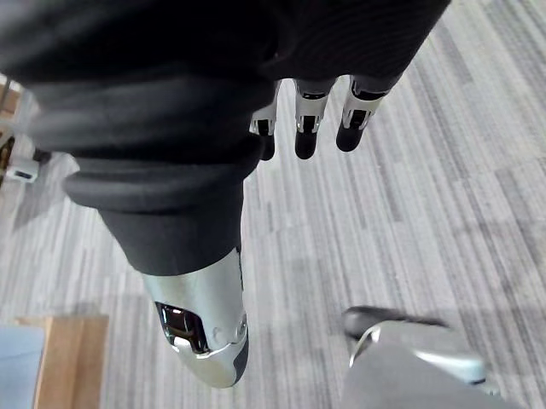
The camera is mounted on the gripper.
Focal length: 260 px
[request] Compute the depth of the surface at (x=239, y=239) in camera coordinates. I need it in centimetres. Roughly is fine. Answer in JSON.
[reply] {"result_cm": 6}
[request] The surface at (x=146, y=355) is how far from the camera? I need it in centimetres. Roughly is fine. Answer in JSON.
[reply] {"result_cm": 84}
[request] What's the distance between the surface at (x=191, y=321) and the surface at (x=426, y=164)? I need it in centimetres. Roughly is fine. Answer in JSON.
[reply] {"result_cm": 66}
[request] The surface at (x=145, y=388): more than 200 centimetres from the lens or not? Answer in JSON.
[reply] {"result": false}
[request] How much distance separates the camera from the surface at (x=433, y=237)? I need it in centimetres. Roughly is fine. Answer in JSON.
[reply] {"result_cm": 53}
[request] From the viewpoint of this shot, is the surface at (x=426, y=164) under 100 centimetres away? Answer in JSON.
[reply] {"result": true}
